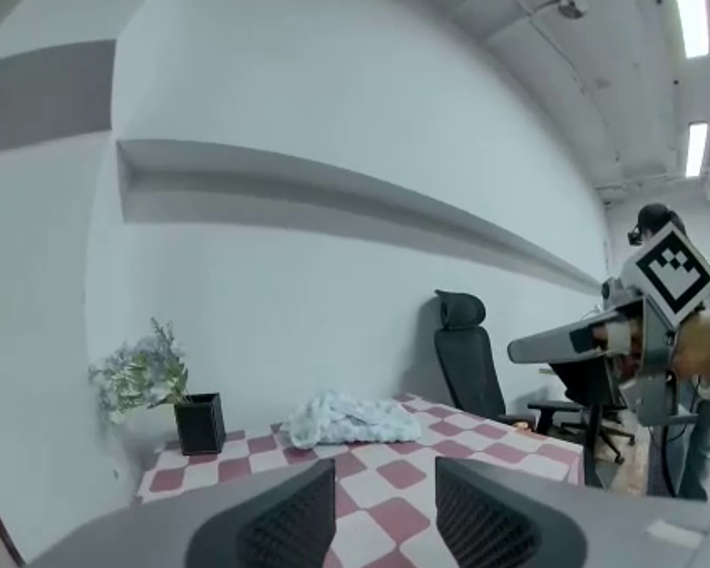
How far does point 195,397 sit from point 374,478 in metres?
0.454

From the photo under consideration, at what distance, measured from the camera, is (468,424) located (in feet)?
1.781

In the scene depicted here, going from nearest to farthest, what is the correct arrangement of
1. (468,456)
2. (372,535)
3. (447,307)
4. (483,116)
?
1. (372,535)
2. (468,456)
3. (447,307)
4. (483,116)

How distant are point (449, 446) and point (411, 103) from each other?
1183 mm

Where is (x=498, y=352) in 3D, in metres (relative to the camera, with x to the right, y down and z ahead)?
(0.817, 0.372, 1.261)

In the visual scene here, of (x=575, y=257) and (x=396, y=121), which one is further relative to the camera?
(x=575, y=257)

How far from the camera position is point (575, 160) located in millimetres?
2403

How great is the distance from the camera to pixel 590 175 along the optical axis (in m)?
2.790

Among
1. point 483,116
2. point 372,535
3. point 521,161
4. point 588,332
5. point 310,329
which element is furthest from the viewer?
point 521,161

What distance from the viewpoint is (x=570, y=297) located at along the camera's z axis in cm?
204.0

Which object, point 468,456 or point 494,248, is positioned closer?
point 468,456

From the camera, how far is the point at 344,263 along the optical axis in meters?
0.877

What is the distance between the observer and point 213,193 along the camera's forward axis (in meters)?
0.710

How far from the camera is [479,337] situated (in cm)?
105.6

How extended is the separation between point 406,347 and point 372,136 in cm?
76.4

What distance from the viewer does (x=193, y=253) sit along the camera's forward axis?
0.662 m

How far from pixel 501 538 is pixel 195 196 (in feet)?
2.893

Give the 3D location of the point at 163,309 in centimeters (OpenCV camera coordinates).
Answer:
(-51.0, 4.6, 60.2)

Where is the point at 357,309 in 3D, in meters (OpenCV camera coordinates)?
(0.008, 0.086, 0.876)

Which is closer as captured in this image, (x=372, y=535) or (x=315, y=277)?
(x=372, y=535)

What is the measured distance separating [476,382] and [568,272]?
6.536 feet

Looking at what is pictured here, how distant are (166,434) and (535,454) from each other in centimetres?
89.7

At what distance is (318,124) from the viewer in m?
0.716
